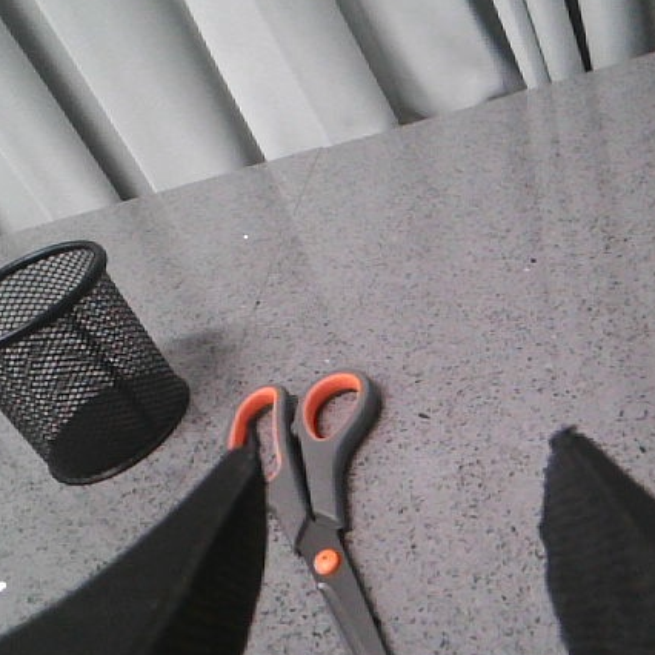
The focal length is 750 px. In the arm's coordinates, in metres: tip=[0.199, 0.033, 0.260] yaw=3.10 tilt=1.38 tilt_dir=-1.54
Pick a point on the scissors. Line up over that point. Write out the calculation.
Scissors: at (314, 498)
Going straight down, the gripper lands: below the image
Error right in the image ~ -0.091 m
Error up in the image ~ 0.139 m
Image right, in the arm's axes = (cos(yaw), sin(yaw)) = (cos(3.10), sin(3.10)) = (-0.999, 0.042)
Image up, in the arm's axes = (-sin(yaw), cos(yaw)) = (-0.042, -0.999)
Move = error right * image right + error up * image up = -0.091 * (-0.999, 0.042) + 0.139 * (-0.042, -0.999) = (0.085, -0.143) m
Goal = tip + move = (0.199, 0.033) + (0.085, -0.143) = (0.284, -0.110) m
Distance to move = sqrt(0.085**2 + (-0.143)**2) = 0.166 m
Lined up before the move (within 0.02 m)? 0.166 >= 0.02, so no
